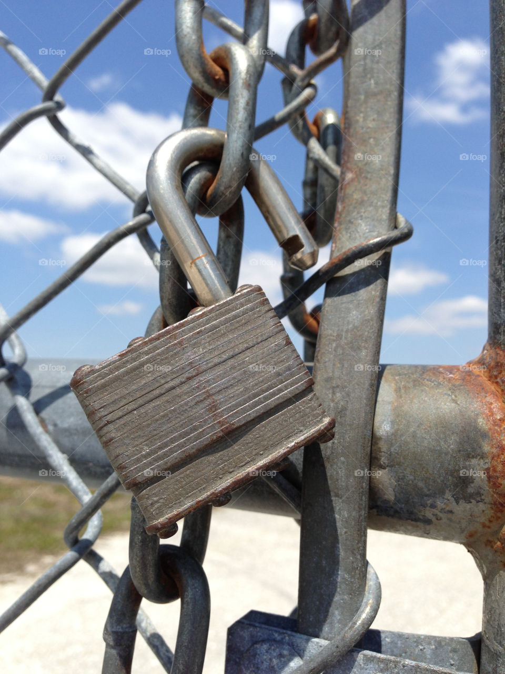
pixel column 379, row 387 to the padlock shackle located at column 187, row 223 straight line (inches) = 2
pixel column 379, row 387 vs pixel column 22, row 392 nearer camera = pixel column 379, row 387
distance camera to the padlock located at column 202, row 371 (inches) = 7
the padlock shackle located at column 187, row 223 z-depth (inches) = 7
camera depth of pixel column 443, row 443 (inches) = 7
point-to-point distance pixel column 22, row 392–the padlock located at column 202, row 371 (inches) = 3
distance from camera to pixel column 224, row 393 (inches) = 7
